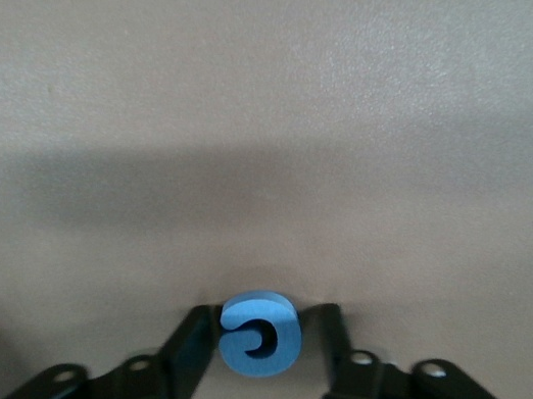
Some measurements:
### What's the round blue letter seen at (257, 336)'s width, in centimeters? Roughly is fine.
3 cm

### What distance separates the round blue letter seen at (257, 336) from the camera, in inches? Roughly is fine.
6 in

